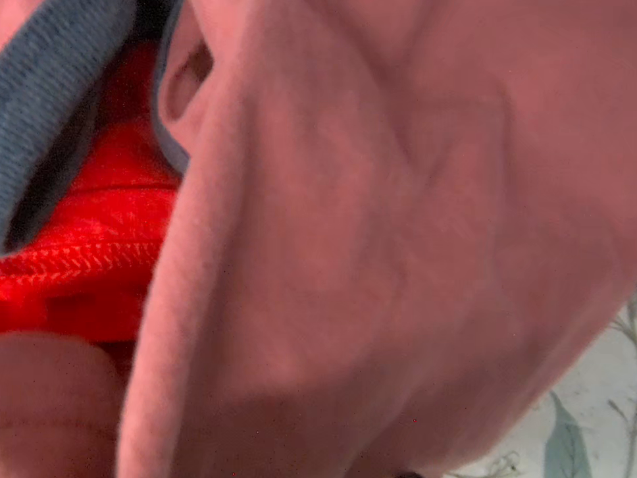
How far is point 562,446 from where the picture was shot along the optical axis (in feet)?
0.599

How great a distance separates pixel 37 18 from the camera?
66 mm

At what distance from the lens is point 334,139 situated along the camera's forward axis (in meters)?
0.077

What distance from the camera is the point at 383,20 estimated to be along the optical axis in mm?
88
